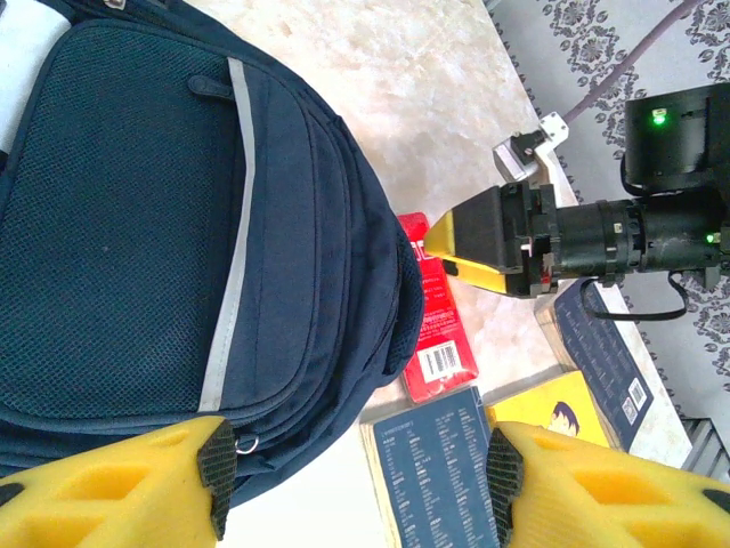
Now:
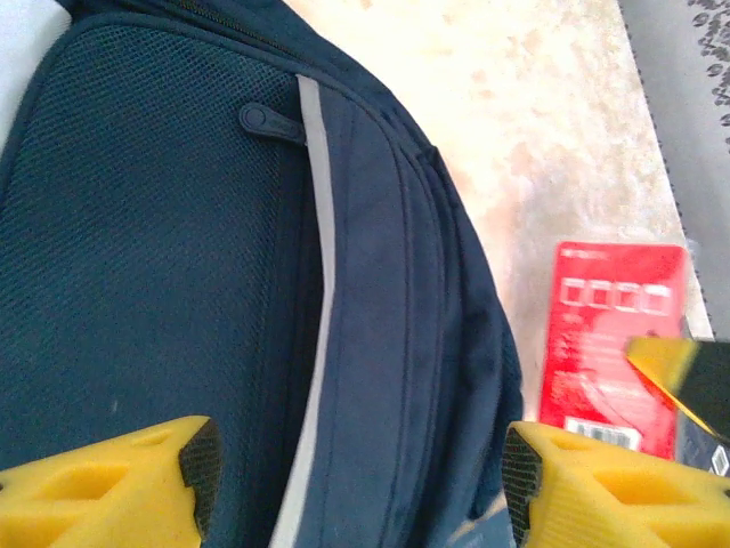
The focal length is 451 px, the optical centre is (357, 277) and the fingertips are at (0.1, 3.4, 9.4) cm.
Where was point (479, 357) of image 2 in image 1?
[378, 247]
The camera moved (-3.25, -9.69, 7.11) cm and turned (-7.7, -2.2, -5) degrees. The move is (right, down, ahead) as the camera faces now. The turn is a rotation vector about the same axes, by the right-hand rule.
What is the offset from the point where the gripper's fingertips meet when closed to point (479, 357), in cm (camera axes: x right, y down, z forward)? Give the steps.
Match in image 1: (378, 247)
Lens distortion: small
With the camera's turn undone = (378, 247) rotated by (7.7, 2.2, 5) degrees = (401, 188)
Disparity in y = 188 − 357 = -169 px
Pixels from centre = 188 − 277 = -89 px
Depth = (focal length × move down − pixels from centre × move ahead) / disparity = (451 × (-9.69) − (-89) × 7.11) / (-169) = (-4370.19 − (-632.79)) / (-169) = -3737.4 / (-169) = 22.1 cm
Right of the camera = (x − centre x) × depth / focal length = (479 − 357) × 22.1 / 451 = 6.0 cm
Down from the camera = (y − centre y) × depth / focal length = (357 − 277) × 22.1 / 451 = 3.9 cm
From the fingertips = (right, down, depth) − fingertips = (6.0, 3.9, 22.1) − (0.1, 3.4, 9.4) = (5.9, 0.5, 12.7) cm
Is that point where the fingertips would close? no
